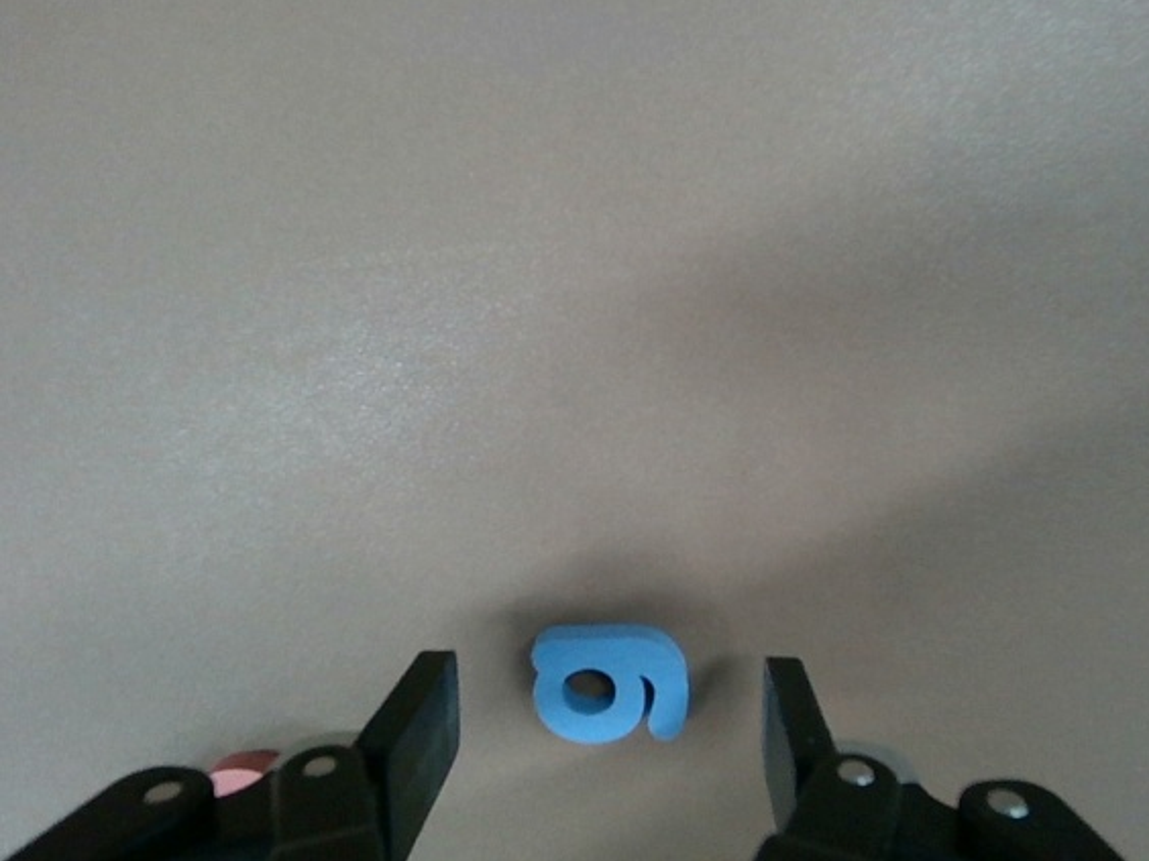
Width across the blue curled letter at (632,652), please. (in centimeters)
3.2 cm
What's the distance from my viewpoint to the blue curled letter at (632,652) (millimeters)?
165 mm
